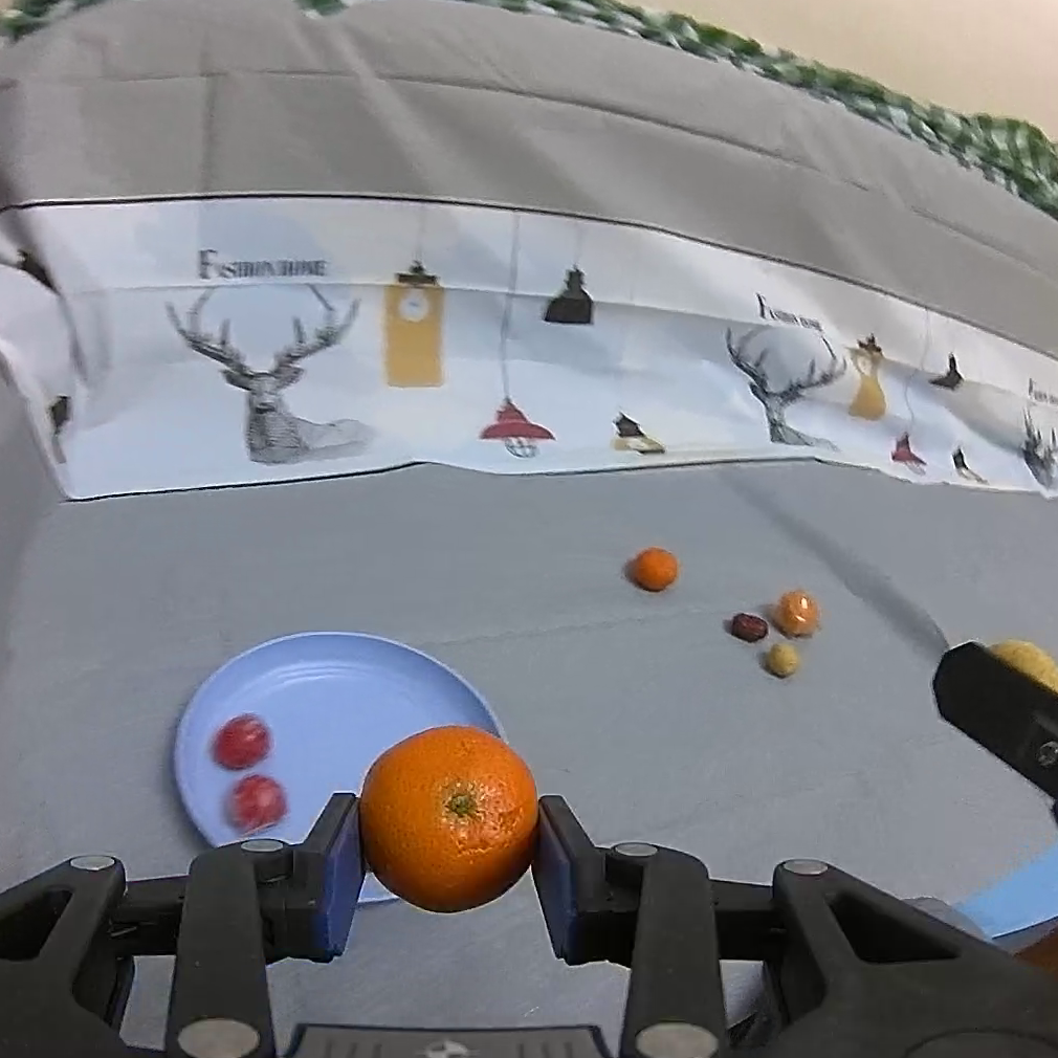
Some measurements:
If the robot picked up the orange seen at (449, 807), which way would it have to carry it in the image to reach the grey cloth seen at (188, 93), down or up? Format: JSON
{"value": "up"}
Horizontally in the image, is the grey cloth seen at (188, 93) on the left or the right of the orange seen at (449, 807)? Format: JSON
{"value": "left"}
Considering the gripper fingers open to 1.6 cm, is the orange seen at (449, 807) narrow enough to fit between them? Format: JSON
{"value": false}
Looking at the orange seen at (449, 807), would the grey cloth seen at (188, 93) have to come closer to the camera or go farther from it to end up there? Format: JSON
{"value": "closer"}
